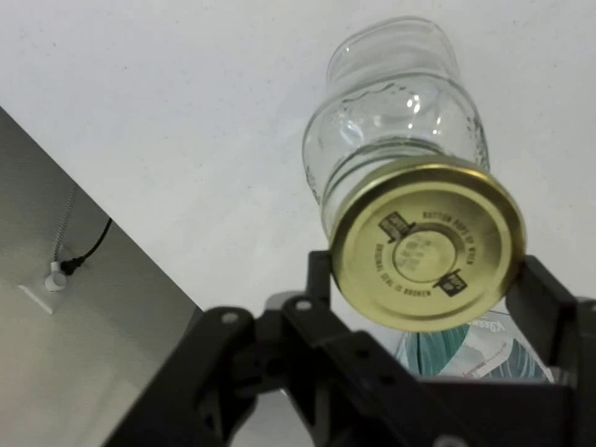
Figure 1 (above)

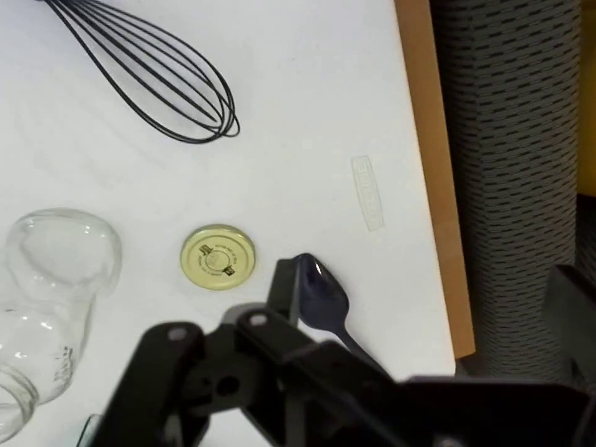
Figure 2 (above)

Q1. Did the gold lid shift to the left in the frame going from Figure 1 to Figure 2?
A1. yes

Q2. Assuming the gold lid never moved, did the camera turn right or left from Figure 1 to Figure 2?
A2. right

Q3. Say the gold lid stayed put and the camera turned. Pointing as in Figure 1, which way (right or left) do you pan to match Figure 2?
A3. right

